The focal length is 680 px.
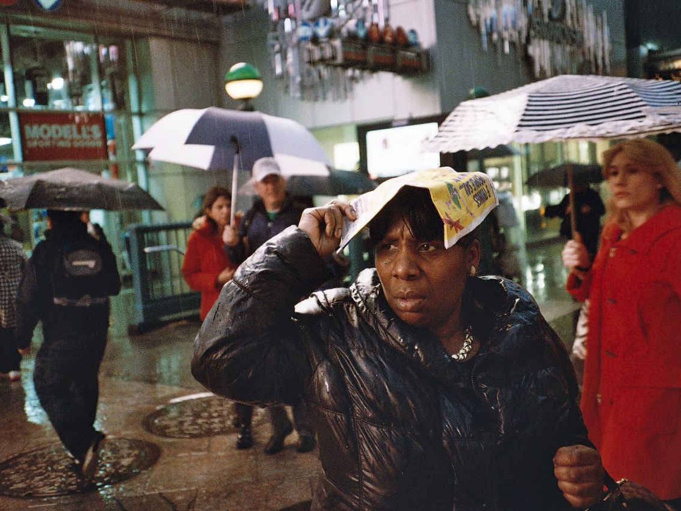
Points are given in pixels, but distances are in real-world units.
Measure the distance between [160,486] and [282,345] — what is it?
3.36 m

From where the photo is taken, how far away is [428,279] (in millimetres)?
1599

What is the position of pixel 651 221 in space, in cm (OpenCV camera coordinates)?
(138, -15, 300)

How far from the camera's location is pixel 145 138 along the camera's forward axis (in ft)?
15.0

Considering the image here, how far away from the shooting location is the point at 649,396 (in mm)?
2914

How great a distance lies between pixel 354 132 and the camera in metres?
12.0

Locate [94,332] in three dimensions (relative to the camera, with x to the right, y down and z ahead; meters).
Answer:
(-1.77, 0.56, 4.90)

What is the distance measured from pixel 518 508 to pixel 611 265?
1828 mm

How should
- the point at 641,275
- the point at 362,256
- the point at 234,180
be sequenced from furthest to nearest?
1. the point at 362,256
2. the point at 234,180
3. the point at 641,275

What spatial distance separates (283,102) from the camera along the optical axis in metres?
12.0

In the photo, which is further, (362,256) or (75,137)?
(75,137)

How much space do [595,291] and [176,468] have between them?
3.18m

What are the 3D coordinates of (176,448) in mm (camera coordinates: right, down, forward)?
(-1257, 1483, 5238)

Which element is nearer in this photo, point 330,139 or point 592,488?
point 592,488

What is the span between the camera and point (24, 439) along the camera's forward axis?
18.5 feet

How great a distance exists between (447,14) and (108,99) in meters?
5.93

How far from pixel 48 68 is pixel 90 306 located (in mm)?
8132

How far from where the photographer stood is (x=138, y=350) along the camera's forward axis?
8734mm

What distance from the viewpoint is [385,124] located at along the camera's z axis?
9031 mm

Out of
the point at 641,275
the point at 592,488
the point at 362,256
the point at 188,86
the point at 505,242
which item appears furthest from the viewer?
the point at 188,86

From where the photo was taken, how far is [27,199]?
473 cm

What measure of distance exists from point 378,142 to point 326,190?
6.07 ft

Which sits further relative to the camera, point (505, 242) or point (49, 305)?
point (505, 242)
